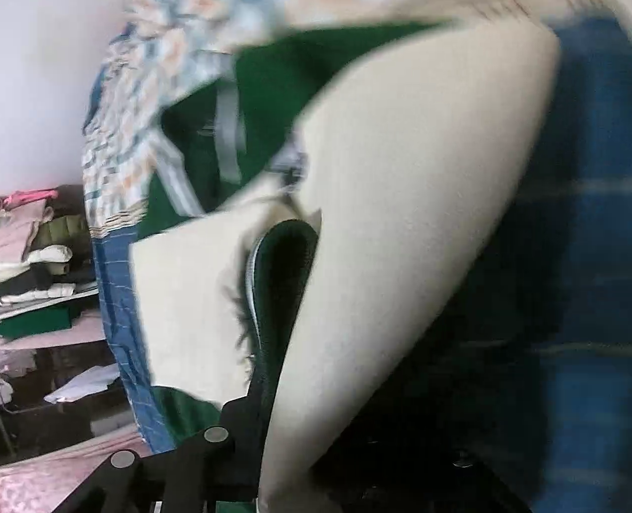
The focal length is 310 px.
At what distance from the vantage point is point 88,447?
1.672 meters

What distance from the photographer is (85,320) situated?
171.9cm

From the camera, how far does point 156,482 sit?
0.056m

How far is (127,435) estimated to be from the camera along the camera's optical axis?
192.9 centimetres

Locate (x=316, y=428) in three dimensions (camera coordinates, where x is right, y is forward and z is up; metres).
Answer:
(0.001, 0.066, -0.042)

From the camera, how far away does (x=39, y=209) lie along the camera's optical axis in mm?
1433

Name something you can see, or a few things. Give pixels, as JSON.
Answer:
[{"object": "cream sleeve", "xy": [392, 256]}]

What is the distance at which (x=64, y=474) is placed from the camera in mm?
1375

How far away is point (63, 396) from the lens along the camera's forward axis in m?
1.596

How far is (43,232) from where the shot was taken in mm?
1463
